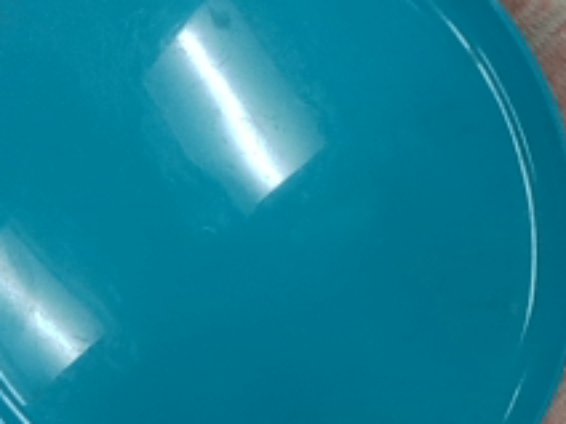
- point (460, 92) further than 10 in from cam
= No
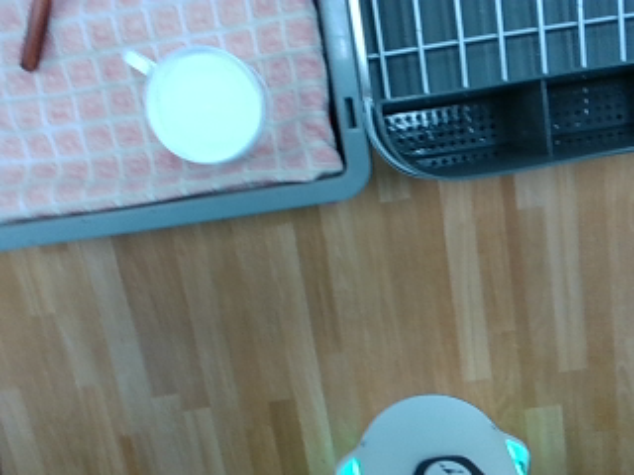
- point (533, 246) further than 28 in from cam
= No
